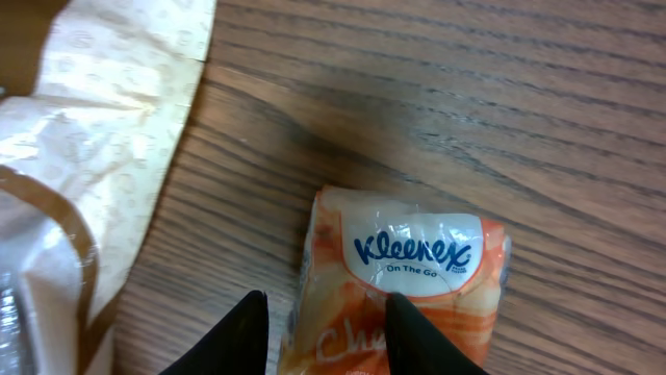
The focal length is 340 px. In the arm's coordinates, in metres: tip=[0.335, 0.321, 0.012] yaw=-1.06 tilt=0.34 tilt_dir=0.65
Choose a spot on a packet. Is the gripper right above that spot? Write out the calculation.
Packet: pixel (385, 248)
Spot straight below the gripper: (329, 310)
Gap right in the image ≈ 0.014 m
Gap up in the image ≈ 0.019 m
Image right, in the arm's axes = (cos(yaw), sin(yaw)) = (cos(-1.06), sin(-1.06)) = (0.489, -0.872)
Image up, in the arm's axes = (-sin(yaw), cos(yaw)) = (0.872, 0.489)
Move = gap right × image right + gap up × image up = 0.014 × (0.489, -0.872) + 0.019 × (0.872, 0.489) = (0.023, -0.003) m
Goal = tip + move = (0.335, 0.321) + (0.023, -0.003) = (0.358, 0.318) m
Distance to move = √(0.023² + (-0.003)²) = 0.023 m
Lined up (within 0.02 m)? 0.023 ≥ 0.02, so no
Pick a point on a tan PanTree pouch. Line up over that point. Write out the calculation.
Tan PanTree pouch: pixel (105, 56)
Spot straight below the gripper: (329, 310)
Gap right in the image ≈ -0.068 m
Gap up in the image ≈ 0.073 m
Image right, in the arm's axes = (cos(yaw), sin(yaw)) = (cos(-1.06), sin(-1.06)) = (0.489, -0.872)
Image up, in the arm's axes = (-sin(yaw), cos(yaw)) = (0.872, 0.489)
Move = gap right × image right + gap up × image up = -0.068 × (0.489, -0.872) + 0.073 × (0.872, 0.489) = (0.030, 0.095) m
Goal = tip + move = (0.335, 0.321) + (0.030, 0.095) = (0.365, 0.416) m
Distance to move = √(0.030² + 0.095²) = 0.100 m
Lined up to begin with (within 0.02 m)? 0.100 ≥ 0.02, so no
